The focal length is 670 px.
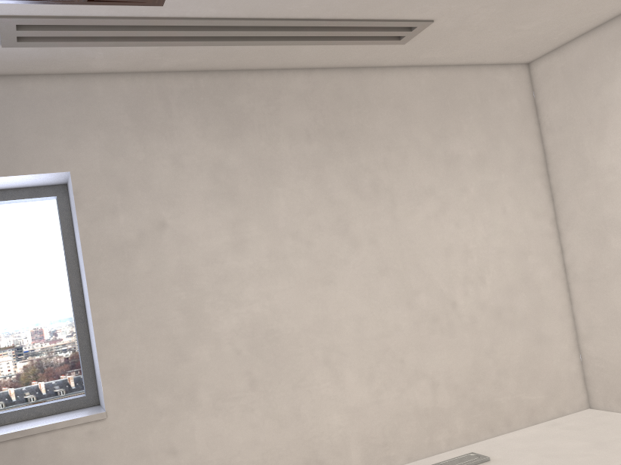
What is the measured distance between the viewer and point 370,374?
454 cm

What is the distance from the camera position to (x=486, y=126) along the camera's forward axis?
5.18 metres

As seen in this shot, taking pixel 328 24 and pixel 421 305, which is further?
pixel 421 305

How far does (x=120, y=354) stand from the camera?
3.95 meters

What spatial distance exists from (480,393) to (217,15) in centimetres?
317

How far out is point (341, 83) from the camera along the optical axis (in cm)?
475

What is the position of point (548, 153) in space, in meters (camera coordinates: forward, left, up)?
(5.34, -1.90, 0.63)

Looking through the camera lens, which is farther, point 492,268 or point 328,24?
point 492,268

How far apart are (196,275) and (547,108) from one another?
307cm

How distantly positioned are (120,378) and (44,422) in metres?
0.49

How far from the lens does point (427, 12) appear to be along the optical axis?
3.98 metres

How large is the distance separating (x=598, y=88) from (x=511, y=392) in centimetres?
231

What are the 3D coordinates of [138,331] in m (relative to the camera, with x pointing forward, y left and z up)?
(4.01, 1.03, -0.59)

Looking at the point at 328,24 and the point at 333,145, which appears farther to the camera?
the point at 333,145

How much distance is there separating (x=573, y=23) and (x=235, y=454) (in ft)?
11.9

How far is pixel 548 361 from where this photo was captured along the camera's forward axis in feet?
16.8

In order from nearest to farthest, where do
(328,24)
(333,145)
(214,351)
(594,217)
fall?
(328,24) < (214,351) < (333,145) < (594,217)

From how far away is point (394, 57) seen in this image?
473 centimetres

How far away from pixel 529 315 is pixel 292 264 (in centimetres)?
198

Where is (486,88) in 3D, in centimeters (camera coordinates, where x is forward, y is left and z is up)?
(523, -138, 112)

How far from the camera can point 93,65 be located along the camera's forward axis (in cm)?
397

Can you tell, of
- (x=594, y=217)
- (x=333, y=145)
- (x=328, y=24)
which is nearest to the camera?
(x=328, y=24)

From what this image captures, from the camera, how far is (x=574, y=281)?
5.23 metres
